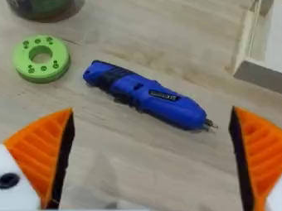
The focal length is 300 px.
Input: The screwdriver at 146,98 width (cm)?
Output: 5.2 cm, roughly.
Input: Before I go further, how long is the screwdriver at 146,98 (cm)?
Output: Maybe 22.2 cm.
